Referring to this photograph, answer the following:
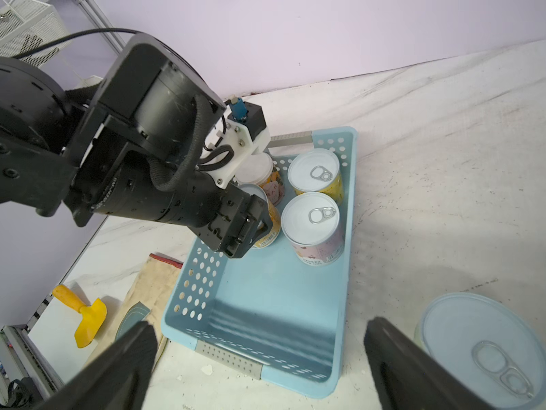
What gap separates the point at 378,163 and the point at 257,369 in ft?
1.05

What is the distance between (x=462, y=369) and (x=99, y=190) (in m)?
0.30

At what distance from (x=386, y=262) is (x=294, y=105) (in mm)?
386

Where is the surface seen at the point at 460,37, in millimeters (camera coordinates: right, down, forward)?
(321, -269, 413)

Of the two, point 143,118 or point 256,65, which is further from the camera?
point 256,65

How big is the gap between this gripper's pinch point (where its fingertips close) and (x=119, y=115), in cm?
13.9

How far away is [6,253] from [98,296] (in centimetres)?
27.7

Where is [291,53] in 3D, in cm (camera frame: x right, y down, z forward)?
(3.9, -32.0, 51.7)

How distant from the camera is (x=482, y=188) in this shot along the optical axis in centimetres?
30.9

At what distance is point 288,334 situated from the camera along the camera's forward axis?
11.70 inches

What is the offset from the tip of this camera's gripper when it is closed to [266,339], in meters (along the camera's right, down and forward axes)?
(-0.004, 0.115, 0.207)

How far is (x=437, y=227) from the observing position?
0.30 meters

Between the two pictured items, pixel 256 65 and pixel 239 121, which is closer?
pixel 239 121

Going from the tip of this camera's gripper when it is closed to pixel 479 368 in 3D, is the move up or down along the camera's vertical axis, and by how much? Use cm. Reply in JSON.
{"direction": "down", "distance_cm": 6.6}

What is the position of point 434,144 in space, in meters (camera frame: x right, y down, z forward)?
(0.243, -0.086, 0.364)

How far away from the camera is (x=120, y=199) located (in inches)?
6.07

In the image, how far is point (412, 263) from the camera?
291 millimetres

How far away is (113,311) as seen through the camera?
423 mm

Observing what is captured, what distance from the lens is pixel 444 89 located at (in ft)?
1.34

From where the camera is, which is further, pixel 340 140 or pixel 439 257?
pixel 340 140

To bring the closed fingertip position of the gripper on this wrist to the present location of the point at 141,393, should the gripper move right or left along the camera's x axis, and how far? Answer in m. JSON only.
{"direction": "left", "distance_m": 0.044}

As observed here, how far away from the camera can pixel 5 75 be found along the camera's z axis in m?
0.12

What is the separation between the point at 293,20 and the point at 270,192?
13.44 inches

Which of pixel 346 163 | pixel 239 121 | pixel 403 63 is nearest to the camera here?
pixel 239 121

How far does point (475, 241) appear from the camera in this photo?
281 mm

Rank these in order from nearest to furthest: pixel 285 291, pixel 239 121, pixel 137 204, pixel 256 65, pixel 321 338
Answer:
pixel 137 204 < pixel 239 121 < pixel 321 338 < pixel 285 291 < pixel 256 65

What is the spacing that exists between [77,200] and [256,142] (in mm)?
167
